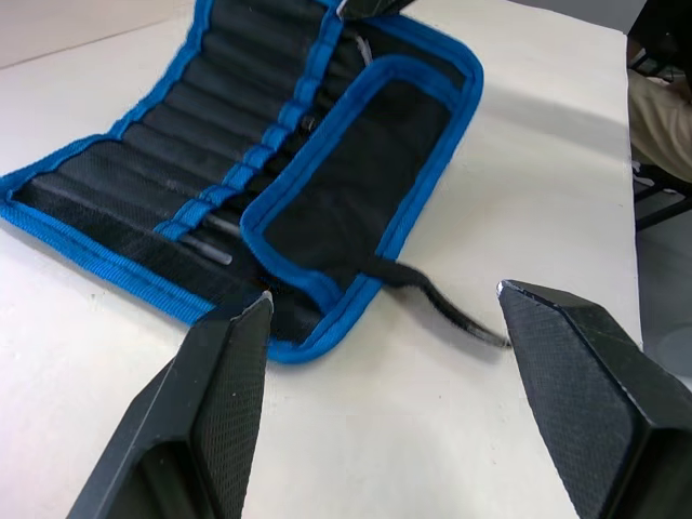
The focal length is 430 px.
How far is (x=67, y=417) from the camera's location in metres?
0.132

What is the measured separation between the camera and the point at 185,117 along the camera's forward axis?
231 mm

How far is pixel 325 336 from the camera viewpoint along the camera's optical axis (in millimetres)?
162

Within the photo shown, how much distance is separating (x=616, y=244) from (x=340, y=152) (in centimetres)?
17.1

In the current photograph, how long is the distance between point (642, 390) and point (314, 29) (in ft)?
0.752

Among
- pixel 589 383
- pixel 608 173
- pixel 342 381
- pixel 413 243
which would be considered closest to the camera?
pixel 589 383

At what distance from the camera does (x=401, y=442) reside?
145 mm

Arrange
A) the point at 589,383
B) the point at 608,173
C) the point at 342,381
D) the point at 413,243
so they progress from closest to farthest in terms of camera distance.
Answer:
the point at 589,383, the point at 342,381, the point at 413,243, the point at 608,173

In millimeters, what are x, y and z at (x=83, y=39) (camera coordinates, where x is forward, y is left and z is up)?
(312, 194, 160)

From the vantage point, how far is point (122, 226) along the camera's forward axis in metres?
0.178

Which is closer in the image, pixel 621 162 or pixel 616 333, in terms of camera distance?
pixel 616 333

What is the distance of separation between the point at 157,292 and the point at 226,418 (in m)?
0.109

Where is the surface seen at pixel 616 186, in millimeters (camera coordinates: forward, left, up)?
(293, -190, 48)

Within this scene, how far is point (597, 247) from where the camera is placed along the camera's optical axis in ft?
0.792

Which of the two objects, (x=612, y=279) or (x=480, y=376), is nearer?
(x=480, y=376)

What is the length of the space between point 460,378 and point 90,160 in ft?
0.643

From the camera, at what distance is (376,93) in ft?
0.780

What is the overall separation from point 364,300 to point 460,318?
0.132 ft

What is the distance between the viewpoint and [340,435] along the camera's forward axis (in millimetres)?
143

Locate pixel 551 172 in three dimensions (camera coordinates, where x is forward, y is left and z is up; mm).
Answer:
(289, -142, 57)

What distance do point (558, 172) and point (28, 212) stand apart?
1.002ft

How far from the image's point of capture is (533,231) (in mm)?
239

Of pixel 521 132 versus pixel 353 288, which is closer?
pixel 353 288
